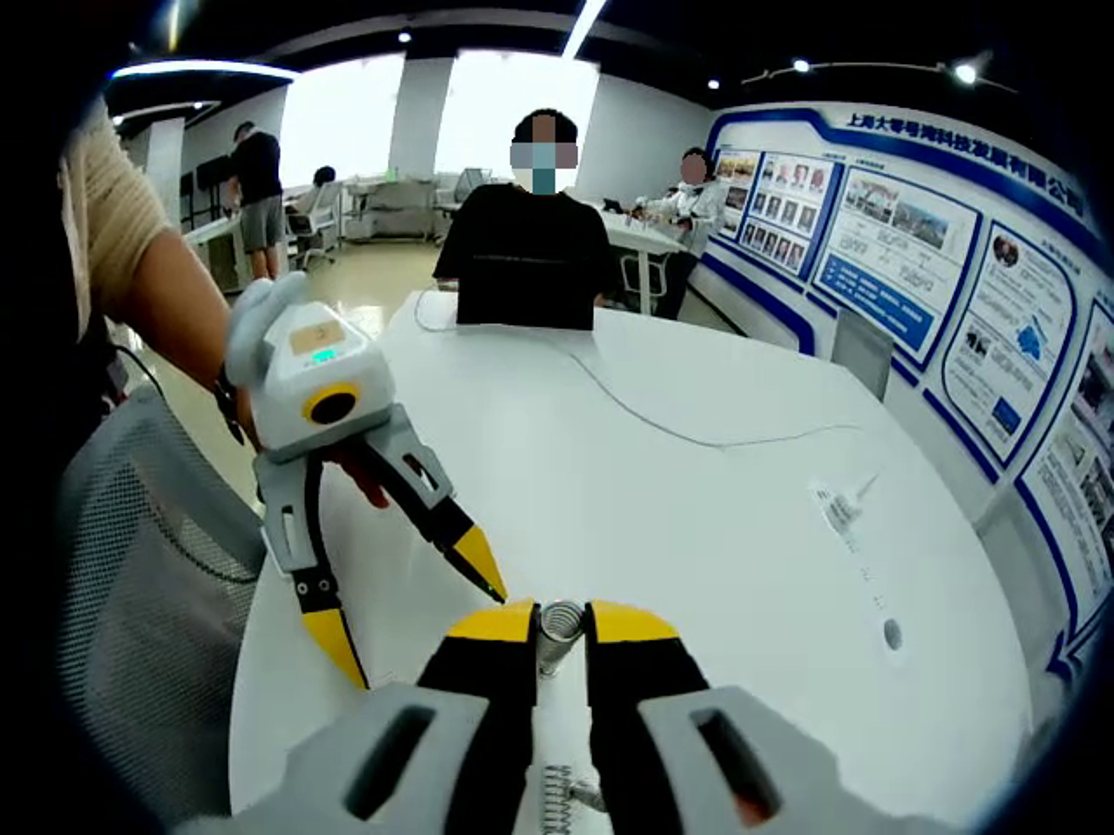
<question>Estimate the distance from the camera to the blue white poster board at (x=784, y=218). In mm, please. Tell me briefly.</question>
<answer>2268 mm.</answer>
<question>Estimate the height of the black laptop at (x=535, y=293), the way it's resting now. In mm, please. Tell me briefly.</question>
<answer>It's 100 mm tall.</answer>
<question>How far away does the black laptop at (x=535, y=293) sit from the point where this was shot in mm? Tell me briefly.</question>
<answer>Around 535 mm.</answer>
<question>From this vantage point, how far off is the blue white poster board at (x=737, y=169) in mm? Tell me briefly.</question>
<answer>It's roughly 2761 mm from the lens.</answer>
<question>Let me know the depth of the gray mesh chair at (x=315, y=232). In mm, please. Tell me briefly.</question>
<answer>Close to 2624 mm.</answer>
